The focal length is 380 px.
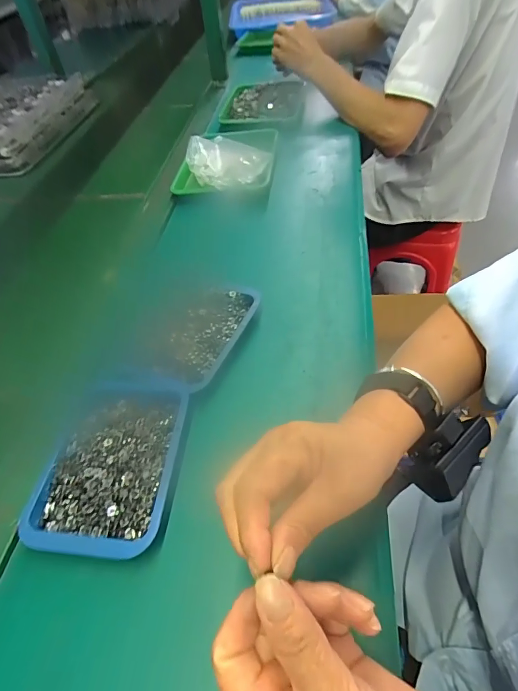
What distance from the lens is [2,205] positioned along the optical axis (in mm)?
743

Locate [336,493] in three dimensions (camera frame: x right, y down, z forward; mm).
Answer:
(43, 83, 211)

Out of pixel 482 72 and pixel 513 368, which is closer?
pixel 513 368

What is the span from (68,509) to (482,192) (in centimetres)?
108.8

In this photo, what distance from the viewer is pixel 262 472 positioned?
197 millimetres

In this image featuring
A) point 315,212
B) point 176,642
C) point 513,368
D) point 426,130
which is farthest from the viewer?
point 426,130

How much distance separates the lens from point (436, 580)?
37.2 centimetres

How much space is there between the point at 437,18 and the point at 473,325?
66.4 cm

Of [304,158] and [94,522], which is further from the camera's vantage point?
[304,158]

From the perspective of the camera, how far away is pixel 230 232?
63.8 centimetres

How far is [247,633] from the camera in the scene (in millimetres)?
177

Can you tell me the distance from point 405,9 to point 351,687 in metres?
1.19

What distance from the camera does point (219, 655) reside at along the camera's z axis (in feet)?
0.57

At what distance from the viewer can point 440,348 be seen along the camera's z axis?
0.32 meters

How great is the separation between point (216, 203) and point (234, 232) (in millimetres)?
52

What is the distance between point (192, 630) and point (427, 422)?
0.29 metres

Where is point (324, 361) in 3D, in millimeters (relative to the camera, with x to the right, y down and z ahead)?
(69, 17, 406)

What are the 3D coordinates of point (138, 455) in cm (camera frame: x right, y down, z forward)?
(-10.9, 9.9, 33.8)

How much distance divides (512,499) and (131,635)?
1.098 feet

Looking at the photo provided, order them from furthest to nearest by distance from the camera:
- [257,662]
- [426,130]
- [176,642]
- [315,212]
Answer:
1. [426,130]
2. [315,212]
3. [176,642]
4. [257,662]

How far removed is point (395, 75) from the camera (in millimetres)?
711

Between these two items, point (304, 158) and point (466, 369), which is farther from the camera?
point (304, 158)

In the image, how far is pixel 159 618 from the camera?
0.35 meters
